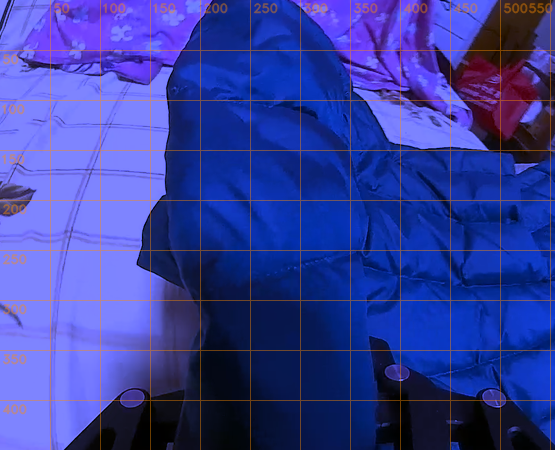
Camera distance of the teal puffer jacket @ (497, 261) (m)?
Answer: 0.171 meters
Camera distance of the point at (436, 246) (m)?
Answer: 0.171 meters
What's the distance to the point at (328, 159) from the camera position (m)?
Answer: 0.088 meters
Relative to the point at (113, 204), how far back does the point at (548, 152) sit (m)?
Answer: 0.649 meters
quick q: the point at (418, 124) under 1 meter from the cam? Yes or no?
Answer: yes
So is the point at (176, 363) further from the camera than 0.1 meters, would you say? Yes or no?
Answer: yes
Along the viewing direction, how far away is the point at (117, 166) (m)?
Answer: 0.340 meters
